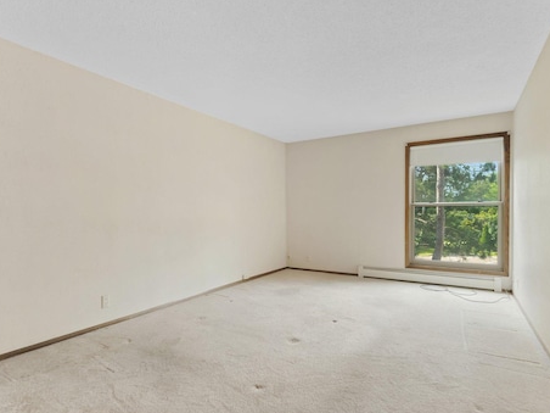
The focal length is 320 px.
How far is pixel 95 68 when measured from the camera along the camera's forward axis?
2979mm

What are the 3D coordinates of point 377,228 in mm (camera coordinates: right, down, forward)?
(1690, 371, 5520)

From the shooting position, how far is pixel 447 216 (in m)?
5.14

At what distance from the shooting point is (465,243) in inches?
198

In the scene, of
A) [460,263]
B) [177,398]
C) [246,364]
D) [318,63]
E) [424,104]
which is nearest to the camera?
[177,398]

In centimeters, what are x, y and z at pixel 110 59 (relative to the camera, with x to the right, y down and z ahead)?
(-145, -129, 279)

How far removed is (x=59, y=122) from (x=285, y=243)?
14.5 feet

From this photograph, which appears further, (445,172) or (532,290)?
(445,172)

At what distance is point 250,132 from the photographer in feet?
17.8

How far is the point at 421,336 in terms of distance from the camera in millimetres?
3003

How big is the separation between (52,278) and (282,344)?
6.83 feet

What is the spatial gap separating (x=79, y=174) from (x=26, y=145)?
48cm

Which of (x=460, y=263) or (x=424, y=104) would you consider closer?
(x=424, y=104)

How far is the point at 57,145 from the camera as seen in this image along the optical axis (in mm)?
2758

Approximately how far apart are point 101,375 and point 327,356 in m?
1.68

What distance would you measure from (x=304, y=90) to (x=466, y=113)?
8.42 ft

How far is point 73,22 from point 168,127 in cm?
168

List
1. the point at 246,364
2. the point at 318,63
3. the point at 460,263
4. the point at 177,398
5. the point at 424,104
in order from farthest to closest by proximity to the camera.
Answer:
the point at 460,263 > the point at 424,104 > the point at 318,63 > the point at 246,364 > the point at 177,398

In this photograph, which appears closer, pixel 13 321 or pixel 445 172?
pixel 13 321

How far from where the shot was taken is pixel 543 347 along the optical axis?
109 inches

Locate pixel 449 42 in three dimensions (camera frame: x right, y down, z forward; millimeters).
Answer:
(1374, -1301, 2707)

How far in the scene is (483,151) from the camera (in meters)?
4.82

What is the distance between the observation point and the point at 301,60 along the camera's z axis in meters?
2.93
